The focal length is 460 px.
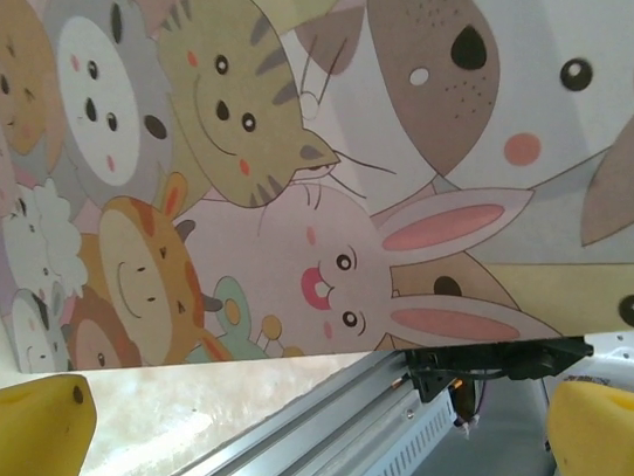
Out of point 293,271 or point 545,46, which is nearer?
point 545,46

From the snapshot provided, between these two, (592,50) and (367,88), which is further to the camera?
(367,88)

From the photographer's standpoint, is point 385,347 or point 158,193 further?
point 158,193

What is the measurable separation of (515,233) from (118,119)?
4.47 inches

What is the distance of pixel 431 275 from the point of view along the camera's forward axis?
88mm

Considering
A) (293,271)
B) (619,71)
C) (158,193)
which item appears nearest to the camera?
(619,71)

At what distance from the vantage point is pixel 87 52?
0.444 feet

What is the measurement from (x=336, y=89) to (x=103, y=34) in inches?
3.14

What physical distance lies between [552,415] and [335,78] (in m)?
0.081

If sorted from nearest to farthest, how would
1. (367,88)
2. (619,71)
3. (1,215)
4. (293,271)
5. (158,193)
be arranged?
(619,71), (367,88), (293,271), (158,193), (1,215)

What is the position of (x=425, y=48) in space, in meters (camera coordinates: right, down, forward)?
(0.018, -0.032, 0.078)

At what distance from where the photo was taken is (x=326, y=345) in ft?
0.355

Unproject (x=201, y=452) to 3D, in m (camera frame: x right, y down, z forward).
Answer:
(-0.073, 0.136, 0.291)

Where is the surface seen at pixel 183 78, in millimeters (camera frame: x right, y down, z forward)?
(-33, -40, 114)

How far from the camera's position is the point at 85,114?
14.4cm

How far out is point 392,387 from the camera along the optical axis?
0.465 m

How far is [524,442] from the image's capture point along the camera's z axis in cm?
69.6

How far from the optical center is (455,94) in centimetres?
7.7

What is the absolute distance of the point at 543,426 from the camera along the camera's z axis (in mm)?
773

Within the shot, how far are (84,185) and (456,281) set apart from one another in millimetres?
128

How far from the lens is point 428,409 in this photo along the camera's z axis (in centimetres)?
50.6

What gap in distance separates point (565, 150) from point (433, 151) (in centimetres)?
2.1

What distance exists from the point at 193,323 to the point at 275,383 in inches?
9.01
